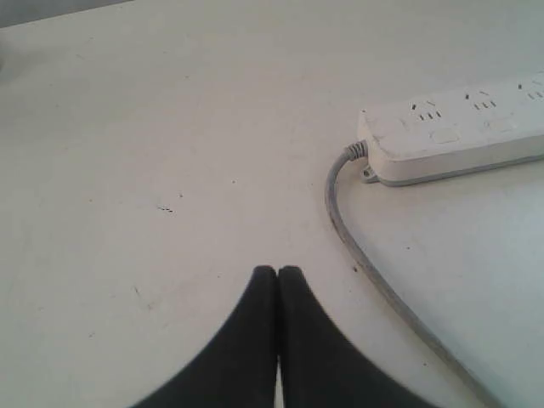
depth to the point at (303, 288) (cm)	10
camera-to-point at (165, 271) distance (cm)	27
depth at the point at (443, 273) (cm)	25
